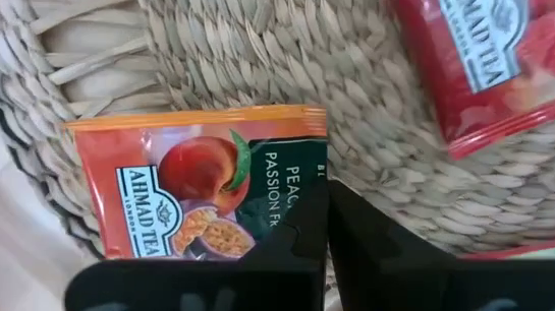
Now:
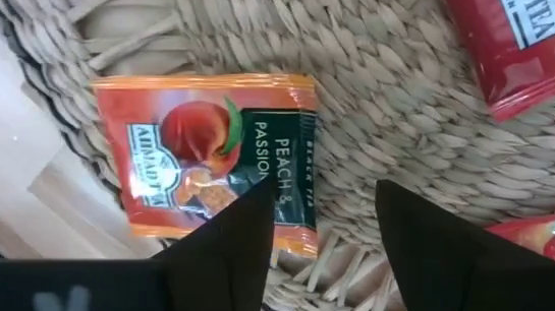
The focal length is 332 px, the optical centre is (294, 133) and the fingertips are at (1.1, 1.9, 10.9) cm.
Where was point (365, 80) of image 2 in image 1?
[331, 113]
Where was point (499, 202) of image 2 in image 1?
[455, 237]
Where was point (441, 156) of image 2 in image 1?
[402, 189]
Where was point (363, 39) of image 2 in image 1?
[331, 73]
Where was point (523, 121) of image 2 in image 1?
[477, 160]
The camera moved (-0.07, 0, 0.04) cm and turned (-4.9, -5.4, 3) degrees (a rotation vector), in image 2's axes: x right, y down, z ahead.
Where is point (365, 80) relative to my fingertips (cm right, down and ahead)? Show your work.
Match in image 1: (331, 113)
Lens distortion: small
Corrected for the turn = (331, 113) rotated by (4.9, 5.4, -3) degrees = (362, 81)
Shift in x = 362 - 365 = -3 px, too small to triangulate
Estimated depth ≈ 9.8 cm
Right of the camera = (x - centre x) · depth / focal length = (365 - 294) · 9.8 / 332 = 2.1 cm
Down from the camera = (y - centre y) · depth / focal length = (80 - 133) · 9.8 / 332 = -1.6 cm
From the fingertips = (right, down, depth) - fingertips = (2.1, -1.6, 9.8) - (1.1, 1.9, 10.9) = (1.0, -3.5, -1.1) cm
Between the fingers? no
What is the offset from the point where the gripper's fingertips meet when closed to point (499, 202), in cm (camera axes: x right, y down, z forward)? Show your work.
Match in image 1: (455, 237)
Lens distortion: small
Corrected for the turn = (455, 237) rotated by (4.9, 5.4, -3) degrees = (496, 202)
Shift in x = 496 - 499 = -3 px, too small to triangulate
Estimated depth ≈ 10.3 cm
Right of the camera = (x - centre x) · depth / focal length = (499 - 294) · 10.3 / 332 = 6.4 cm
Down from the camera = (y - centre y) · depth / focal length = (202 - 133) · 10.3 / 332 = 2.1 cm
From the fingertips = (right, down, depth) - fingertips = (6.4, 2.1, 10.3) - (1.1, 1.9, 10.9) = (5.3, 0.2, -0.6) cm
Between the fingers? no
